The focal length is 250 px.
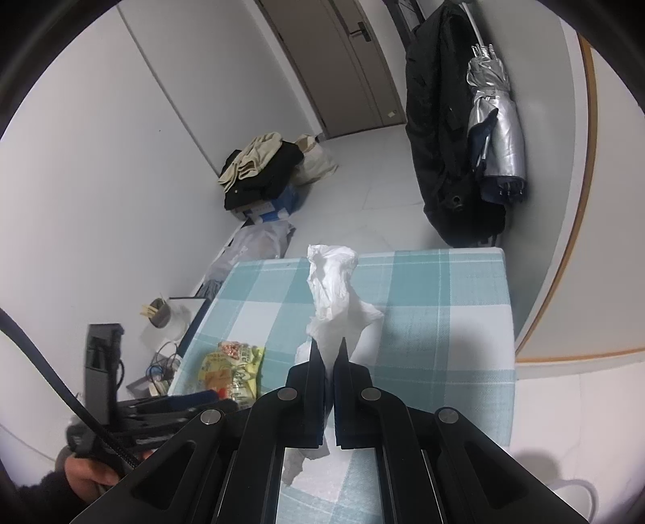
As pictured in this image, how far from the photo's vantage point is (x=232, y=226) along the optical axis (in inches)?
53.78

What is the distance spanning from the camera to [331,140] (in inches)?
86.61

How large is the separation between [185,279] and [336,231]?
78.3 cm

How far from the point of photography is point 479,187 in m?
0.295

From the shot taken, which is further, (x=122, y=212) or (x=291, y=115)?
(x=291, y=115)

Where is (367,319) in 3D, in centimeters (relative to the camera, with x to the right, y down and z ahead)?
(2.2, 2.3, 13.7)

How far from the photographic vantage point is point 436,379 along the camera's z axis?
198mm

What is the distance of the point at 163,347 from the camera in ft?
2.929

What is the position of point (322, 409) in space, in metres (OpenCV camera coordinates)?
(-0.002, 0.043, 0.074)

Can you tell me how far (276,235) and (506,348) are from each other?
107.4 centimetres

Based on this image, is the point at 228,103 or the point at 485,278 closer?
the point at 485,278

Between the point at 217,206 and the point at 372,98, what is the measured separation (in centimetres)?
171.2

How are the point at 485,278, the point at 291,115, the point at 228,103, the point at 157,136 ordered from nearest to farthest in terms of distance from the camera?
the point at 485,278, the point at 157,136, the point at 228,103, the point at 291,115

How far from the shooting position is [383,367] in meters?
0.228

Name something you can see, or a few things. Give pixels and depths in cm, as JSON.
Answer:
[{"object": "checked tablecloth", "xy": [444, 323], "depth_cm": 22.9}]

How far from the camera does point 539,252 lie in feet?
0.758

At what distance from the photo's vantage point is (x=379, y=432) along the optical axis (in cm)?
6.5

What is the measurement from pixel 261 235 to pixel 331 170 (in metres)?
0.790
